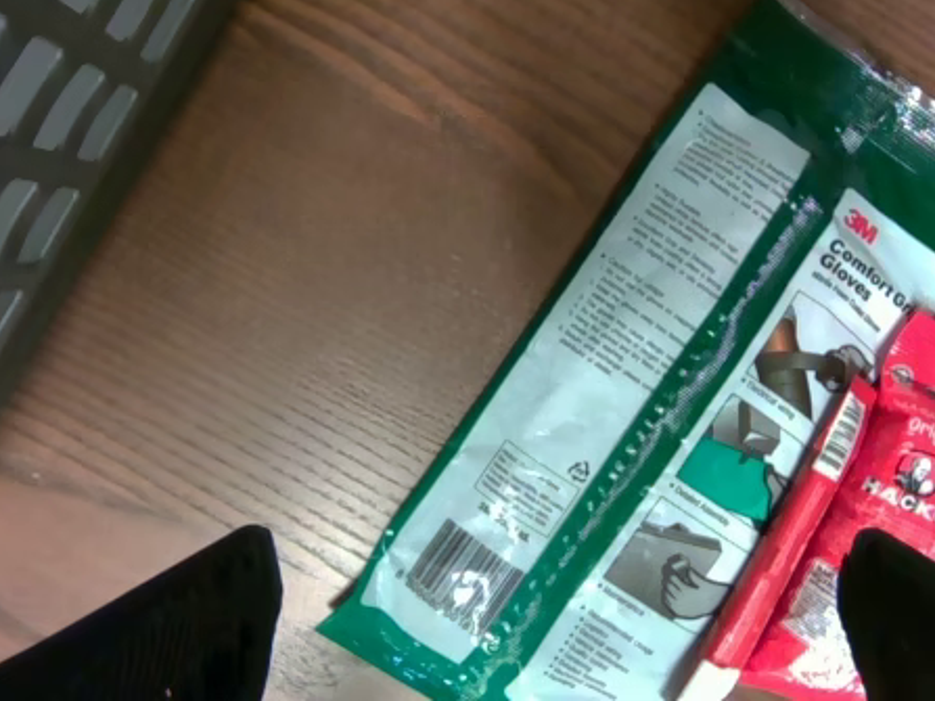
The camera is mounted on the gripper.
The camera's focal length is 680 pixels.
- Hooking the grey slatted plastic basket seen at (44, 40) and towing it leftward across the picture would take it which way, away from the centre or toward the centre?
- away from the centre
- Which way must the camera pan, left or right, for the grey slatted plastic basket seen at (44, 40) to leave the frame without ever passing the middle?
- right
